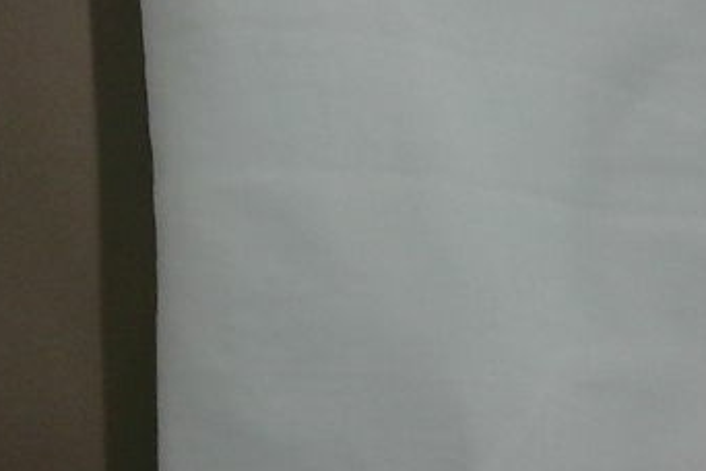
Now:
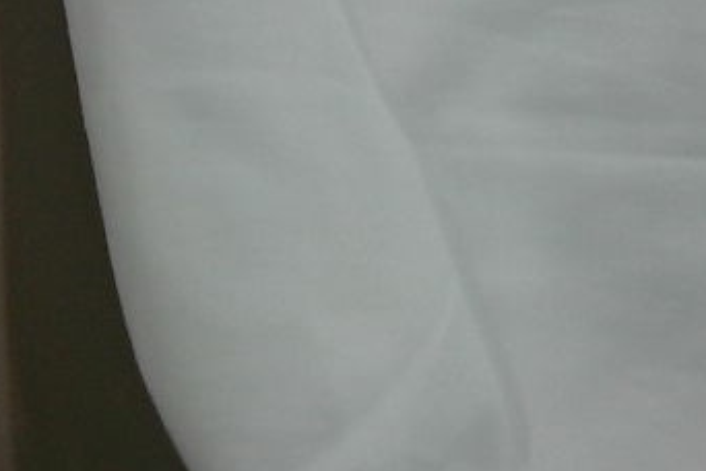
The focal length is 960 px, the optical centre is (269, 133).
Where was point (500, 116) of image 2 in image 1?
[610, 183]
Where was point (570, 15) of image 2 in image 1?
[680, 75]
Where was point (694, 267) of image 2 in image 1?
out of view
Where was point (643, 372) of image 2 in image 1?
out of view
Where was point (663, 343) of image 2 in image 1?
out of view
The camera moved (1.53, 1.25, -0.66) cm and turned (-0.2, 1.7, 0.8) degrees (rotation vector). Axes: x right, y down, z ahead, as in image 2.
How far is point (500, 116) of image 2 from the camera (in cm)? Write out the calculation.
Match in image 1: (610, 183)
Lens distortion: small
Without the rotation = (610, 183) rotated by (0.2, -1.7, -0.8) degrees = (579, 175)
Parallax in x = 579 - 500 = 79 px
Pixels from centre = 579 - 269 = 310 px
Depth = (focal length * move right - pixels from centre * move ahead) / parallax = (960 * 1.53 - 310 * (-0.66)) / 79 = (1468.8 - (-204.6)) / 79 = 1673.4 / 79 = 21.2 cm
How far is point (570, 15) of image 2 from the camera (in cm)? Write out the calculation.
Match in image 1: (680, 75)
Lens distortion: small
Without the rotation = (680, 75) rotated by (0.2, -1.7, -0.8) degrees = (646, 67)
Parallax in x = 646 - 570 = 76 px
Pixels from centre = 646 - 269 = 377 px
Depth = (focal length * move right - pixels from centre * move ahead) / parallax = (960 * 1.53 - 377 * (-0.66)) / 76 = (1468.8 - (-248.82)) / 76 = 1717.62 / 76 = 22.6 cm
